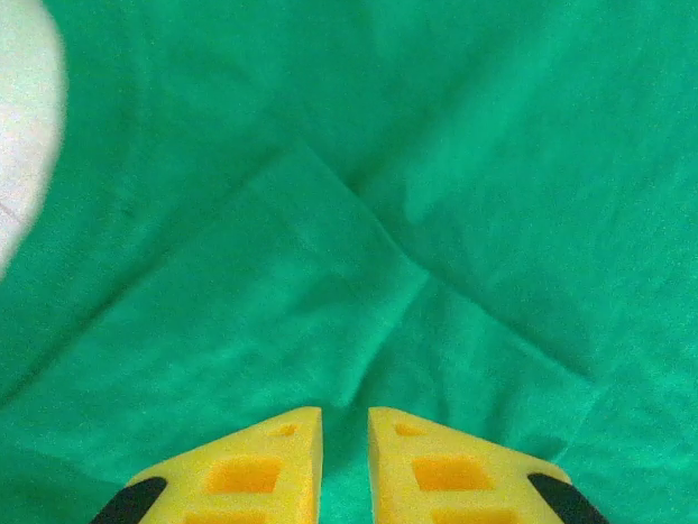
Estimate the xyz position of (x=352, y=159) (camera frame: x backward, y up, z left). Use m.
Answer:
(-0.144, 0.033, -0.001)

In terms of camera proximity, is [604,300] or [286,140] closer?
[286,140]

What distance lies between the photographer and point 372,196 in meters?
0.146

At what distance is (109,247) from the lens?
0.447 ft

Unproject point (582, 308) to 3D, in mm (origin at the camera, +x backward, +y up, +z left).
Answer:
(-167, -17, -88)

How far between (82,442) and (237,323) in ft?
0.209

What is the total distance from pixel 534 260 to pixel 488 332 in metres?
0.031

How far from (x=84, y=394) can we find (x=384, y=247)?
109 millimetres

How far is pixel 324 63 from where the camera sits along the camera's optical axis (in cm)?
13.8

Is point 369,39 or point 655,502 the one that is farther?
point 655,502

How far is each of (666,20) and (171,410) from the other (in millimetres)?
219

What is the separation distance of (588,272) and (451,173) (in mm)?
66

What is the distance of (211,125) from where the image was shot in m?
0.136

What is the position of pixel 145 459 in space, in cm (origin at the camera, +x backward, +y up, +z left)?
(-14.5, -6.6, 6.8)

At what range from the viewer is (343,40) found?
0.453 ft

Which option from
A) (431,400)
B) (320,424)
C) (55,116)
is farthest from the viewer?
(431,400)

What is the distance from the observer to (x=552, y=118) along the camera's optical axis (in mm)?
154

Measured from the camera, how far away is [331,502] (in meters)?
0.157

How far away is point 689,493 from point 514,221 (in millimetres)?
148

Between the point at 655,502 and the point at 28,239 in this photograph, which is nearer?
the point at 28,239

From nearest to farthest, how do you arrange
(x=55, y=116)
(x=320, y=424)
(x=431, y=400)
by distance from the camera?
1. (x=320, y=424)
2. (x=55, y=116)
3. (x=431, y=400)

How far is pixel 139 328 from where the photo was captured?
141 millimetres

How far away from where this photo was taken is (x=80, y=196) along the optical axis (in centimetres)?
13.3
